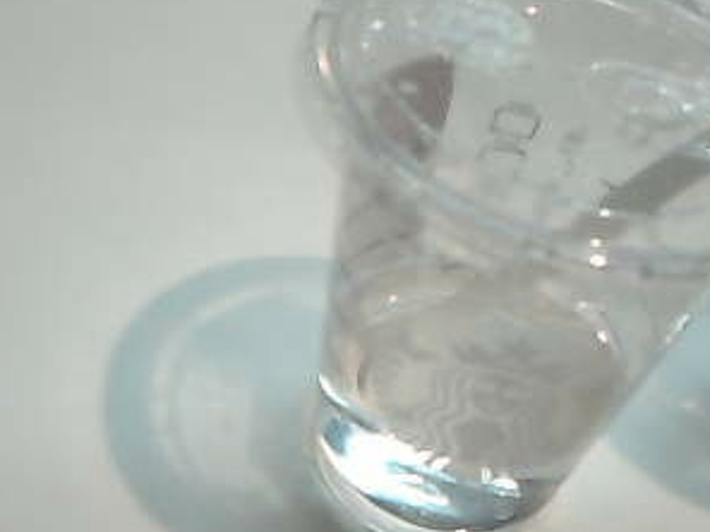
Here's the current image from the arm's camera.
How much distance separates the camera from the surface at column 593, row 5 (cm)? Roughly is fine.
Approximately 22 cm.

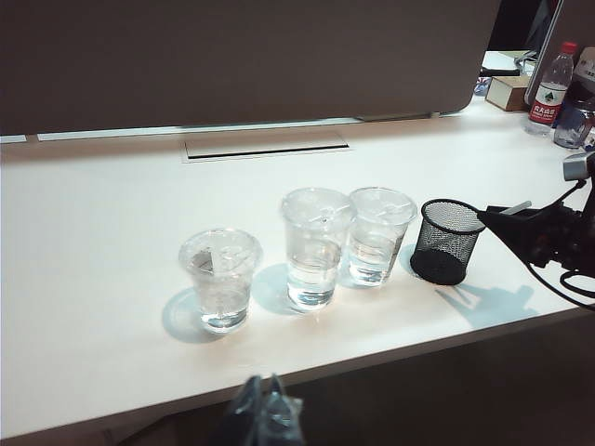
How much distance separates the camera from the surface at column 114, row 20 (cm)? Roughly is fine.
Approximately 83 cm.

